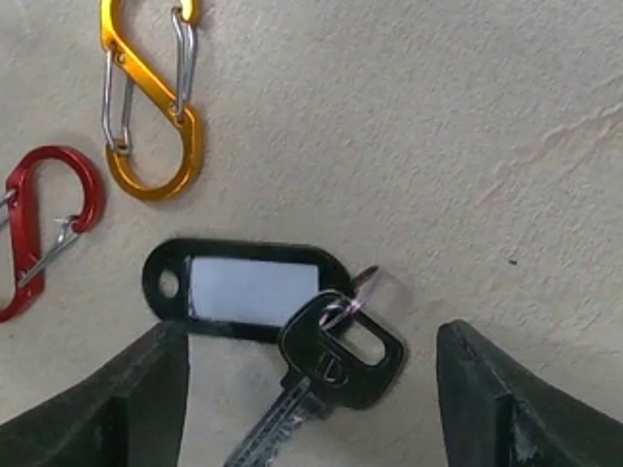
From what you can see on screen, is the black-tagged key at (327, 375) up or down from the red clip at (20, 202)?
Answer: Down.
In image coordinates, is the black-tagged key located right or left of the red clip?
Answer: Right.
